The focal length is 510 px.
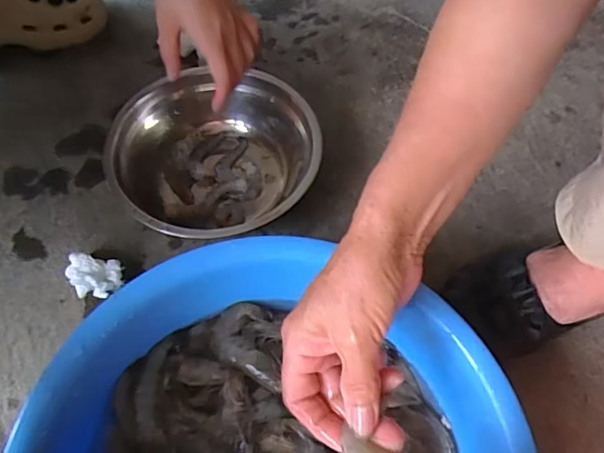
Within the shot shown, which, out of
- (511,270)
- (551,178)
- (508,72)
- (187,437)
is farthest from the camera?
(551,178)

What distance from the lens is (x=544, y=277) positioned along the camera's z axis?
45.3cm

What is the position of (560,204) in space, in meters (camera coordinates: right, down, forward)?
(0.178, -0.015, 0.351)

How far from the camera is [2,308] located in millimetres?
497

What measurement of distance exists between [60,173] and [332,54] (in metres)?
0.364

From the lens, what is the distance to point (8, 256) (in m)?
0.523

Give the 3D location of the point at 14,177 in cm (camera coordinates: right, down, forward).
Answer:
(-32.2, -5.5, 57.1)

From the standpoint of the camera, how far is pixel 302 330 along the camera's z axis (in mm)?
297

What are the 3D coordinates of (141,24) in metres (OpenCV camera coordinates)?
(-0.216, -0.272, 0.689)

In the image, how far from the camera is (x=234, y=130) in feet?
1.932

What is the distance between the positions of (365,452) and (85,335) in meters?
0.208

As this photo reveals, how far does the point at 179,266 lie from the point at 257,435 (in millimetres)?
142

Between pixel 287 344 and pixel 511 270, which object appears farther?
pixel 511 270

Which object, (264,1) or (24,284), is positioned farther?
(264,1)

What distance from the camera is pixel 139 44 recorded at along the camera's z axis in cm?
67.3

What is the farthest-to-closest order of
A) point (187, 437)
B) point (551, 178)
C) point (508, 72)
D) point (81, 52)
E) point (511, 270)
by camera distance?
point (81, 52) → point (551, 178) → point (511, 270) → point (187, 437) → point (508, 72)

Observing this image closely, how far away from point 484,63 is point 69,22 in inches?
21.71

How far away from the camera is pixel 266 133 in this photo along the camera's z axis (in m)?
0.581

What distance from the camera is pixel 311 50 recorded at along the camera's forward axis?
0.672 meters

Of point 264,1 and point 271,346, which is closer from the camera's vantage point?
point 271,346

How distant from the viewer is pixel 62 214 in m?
0.548

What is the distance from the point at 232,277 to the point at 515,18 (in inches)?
10.42

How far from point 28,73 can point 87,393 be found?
46.7 centimetres
